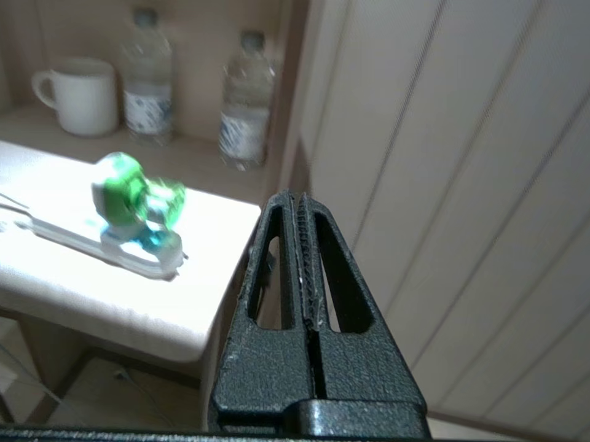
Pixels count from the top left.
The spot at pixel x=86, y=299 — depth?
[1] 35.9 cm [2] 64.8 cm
[1] 35.9 cm
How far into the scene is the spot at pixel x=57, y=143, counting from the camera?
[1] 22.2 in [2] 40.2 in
[1] 22.2 in
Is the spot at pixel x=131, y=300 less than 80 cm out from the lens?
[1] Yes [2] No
[1] Yes
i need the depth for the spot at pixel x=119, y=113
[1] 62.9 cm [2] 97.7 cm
[1] 62.9 cm
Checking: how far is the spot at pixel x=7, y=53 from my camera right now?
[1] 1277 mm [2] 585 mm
[2] 585 mm
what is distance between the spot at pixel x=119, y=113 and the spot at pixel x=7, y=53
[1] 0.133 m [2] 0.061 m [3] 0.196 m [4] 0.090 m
[3] 0.196 m
